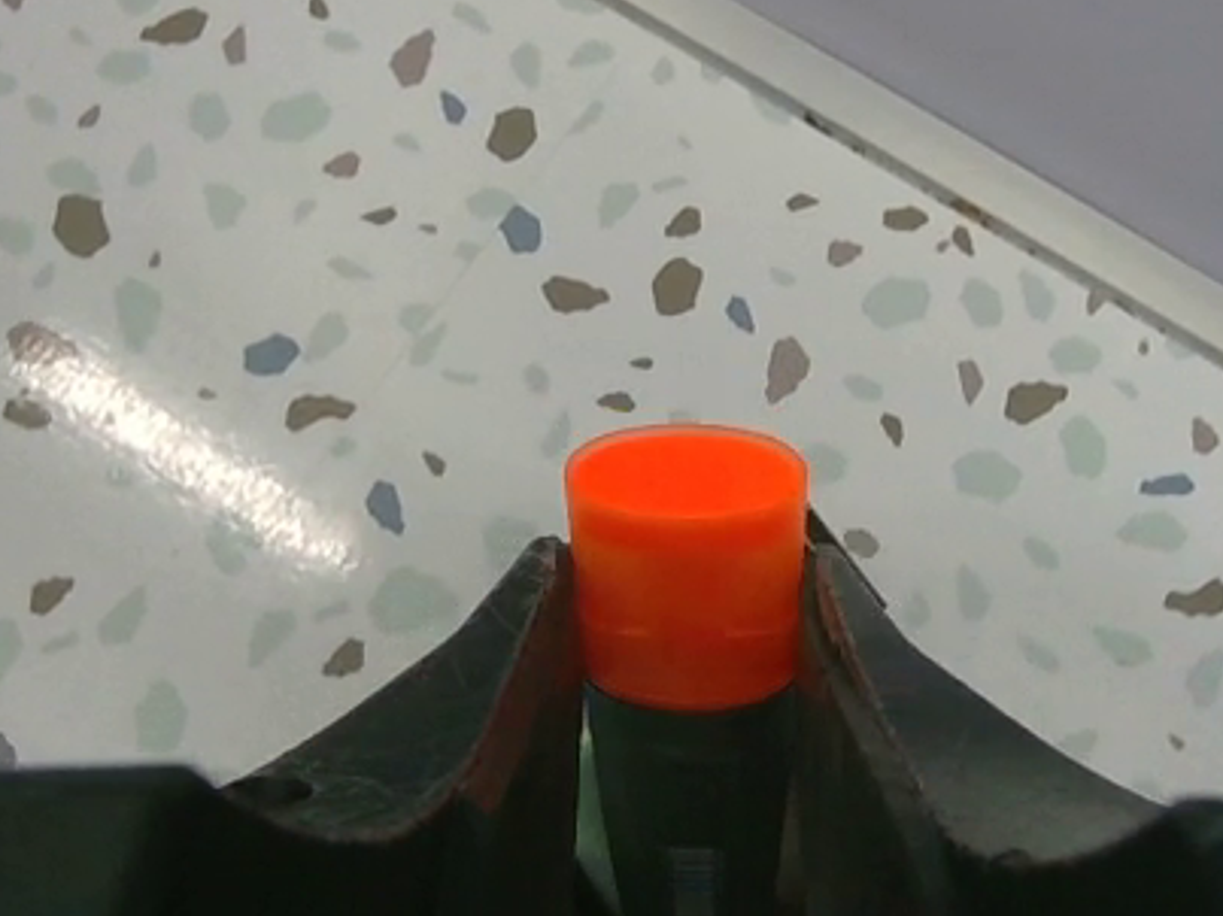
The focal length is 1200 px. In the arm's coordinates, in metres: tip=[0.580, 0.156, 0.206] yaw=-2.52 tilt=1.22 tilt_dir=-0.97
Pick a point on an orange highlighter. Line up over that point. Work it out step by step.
Orange highlighter: at (687, 517)
Spot straight below the gripper: (689, 574)
Offset right in the picture ≈ -0.002 m
Offset up in the picture ≈ 0.000 m
Picture right, in the arm's axes = (cos(yaw), sin(yaw)) = (cos(-2.52), sin(-2.52)) = (-0.813, -0.582)
Picture up, in the arm's axes = (-sin(yaw), cos(yaw)) = (0.582, -0.813)
Move = offset right × picture right + offset up × picture up = -0.002 × (-0.813, -0.582) + 0.000 × (0.582, -0.813) = (0.002, 0.001) m
New position = tip + move = (0.580, 0.156) + (0.002, 0.001) = (0.582, 0.157) m
Distance to move = √(0.002² + 0.001²) = 0.002 m
Already lined up (within 0.02 m)? 0.002 < 0.02, so yes
